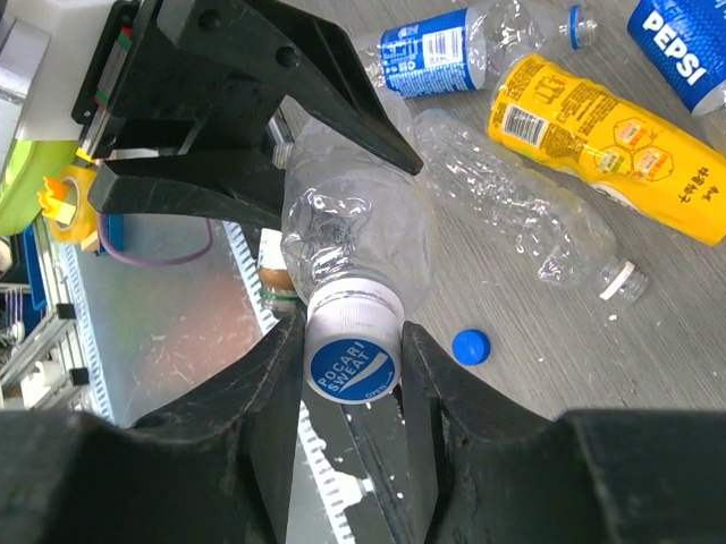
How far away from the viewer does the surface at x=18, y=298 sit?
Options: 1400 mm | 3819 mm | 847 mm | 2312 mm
2312 mm
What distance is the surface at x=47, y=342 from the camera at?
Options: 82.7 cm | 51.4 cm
82.7 cm
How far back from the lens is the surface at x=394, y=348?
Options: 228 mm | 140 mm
140 mm
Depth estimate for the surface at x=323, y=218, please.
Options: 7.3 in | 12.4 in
7.3 in
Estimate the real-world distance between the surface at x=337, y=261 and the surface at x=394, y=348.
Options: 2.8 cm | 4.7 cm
4.7 cm
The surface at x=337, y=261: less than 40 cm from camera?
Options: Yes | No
Yes
